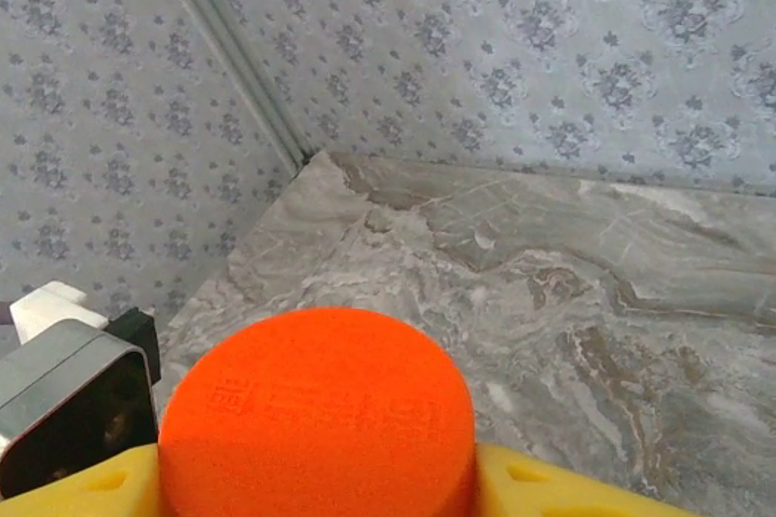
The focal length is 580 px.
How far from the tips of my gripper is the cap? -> 1.2 cm
